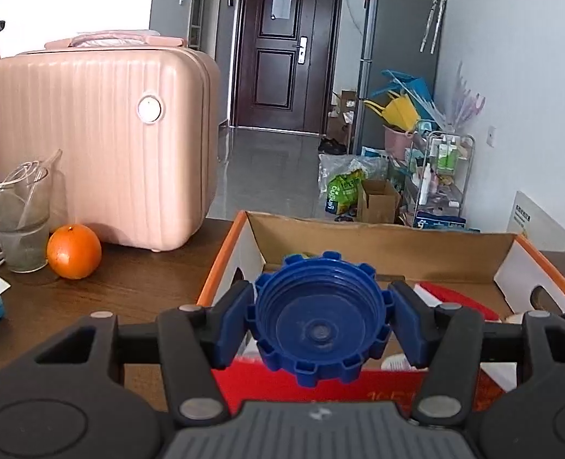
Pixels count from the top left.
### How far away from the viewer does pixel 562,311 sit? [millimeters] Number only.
314

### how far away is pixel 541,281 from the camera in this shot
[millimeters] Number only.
361

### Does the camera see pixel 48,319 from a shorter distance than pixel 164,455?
No

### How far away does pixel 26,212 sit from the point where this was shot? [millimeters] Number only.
404

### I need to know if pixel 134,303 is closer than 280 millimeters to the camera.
No

